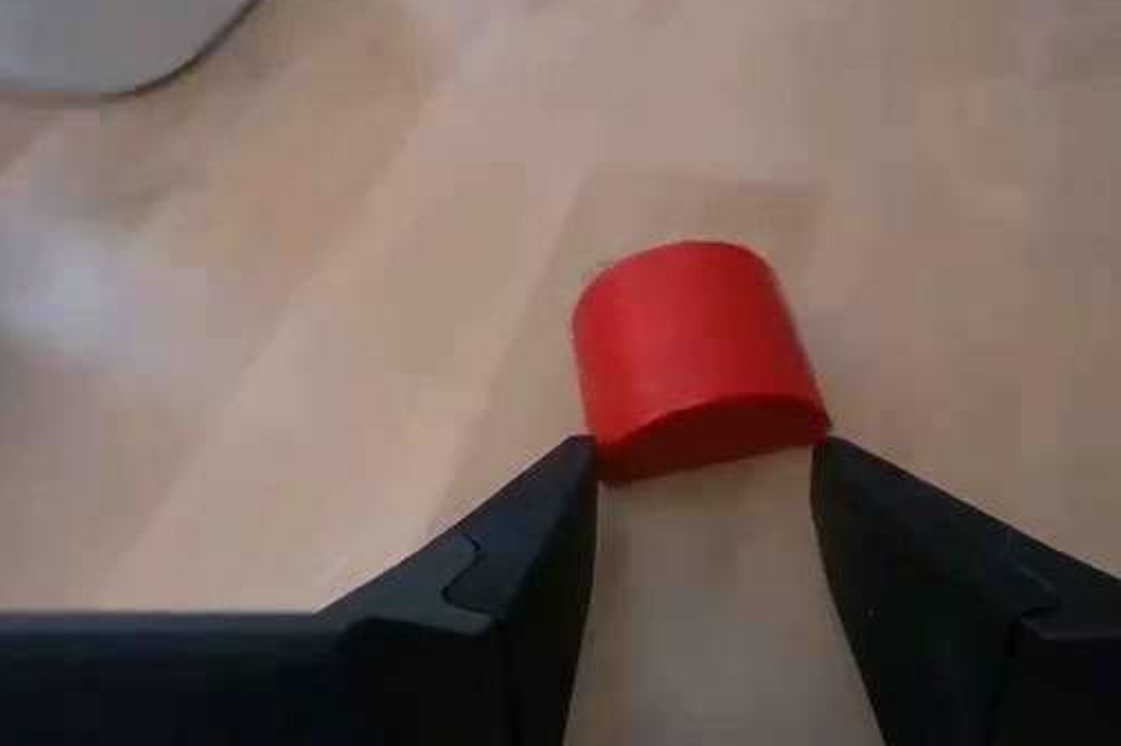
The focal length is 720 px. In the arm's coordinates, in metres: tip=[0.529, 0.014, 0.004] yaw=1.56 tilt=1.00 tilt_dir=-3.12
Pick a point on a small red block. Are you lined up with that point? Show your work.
Small red block: pixel (694, 357)
Where the gripper would land if lowered straight down: (703, 486)
Offset right in the picture ≈ -0.001 m
Offset up in the picture ≈ 0.013 m
Picture right, in the arm's axes = (cos(yaw), sin(yaw)) = (cos(1.56), sin(1.56)) = (0.011, 1.000)
Picture up, in the arm's axes = (-sin(yaw), cos(yaw)) = (-1.000, 0.011)
Move = offset right × picture right + offset up × picture up = -0.001 × (0.011, 1.000) + 0.013 × (-1.000, 0.011) = (-0.013, -0.001) m
Goal = tip + move = (0.529, 0.014) + (-0.013, -0.001) = (0.516, 0.013) m
Length of the move = √((-0.013)² + (-0.001)²) = 0.013 m
Lined up (within 0.02 m)? 0.013 < 0.02, so yes
